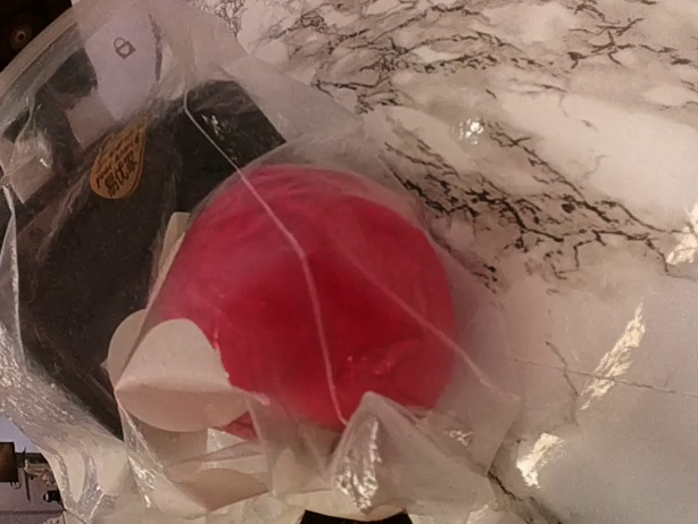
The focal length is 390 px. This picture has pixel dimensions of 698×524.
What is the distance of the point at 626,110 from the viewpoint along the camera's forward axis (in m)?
0.078

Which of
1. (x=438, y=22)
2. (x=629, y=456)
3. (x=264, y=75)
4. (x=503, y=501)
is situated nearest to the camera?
(x=629, y=456)

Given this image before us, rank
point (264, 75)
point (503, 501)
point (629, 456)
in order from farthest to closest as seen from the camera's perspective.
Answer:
point (264, 75) → point (503, 501) → point (629, 456)

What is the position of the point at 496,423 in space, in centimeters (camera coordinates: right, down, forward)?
(4.0, 4.3, 9.5)

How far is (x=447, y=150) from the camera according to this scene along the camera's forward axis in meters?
0.120

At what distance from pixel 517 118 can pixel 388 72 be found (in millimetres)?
63

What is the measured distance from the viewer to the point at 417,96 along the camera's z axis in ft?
0.431

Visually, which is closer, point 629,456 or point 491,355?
point 629,456

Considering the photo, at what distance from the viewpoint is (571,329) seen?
0.282 feet

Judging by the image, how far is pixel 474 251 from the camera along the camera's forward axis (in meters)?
0.110

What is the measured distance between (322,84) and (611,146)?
0.135 metres

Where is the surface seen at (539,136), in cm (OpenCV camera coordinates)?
(5.3, -3.5, 9.7)

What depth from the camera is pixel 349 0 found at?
169mm

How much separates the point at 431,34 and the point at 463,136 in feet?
0.158

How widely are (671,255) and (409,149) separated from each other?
90 mm

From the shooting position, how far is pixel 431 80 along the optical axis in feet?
0.417

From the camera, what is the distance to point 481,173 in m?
0.110

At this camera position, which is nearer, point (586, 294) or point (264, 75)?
point (586, 294)

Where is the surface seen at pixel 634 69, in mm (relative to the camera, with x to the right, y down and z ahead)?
(76, -50, 76)

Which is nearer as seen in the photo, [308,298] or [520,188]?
[308,298]

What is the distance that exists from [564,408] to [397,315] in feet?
0.165

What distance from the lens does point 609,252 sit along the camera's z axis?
81 mm
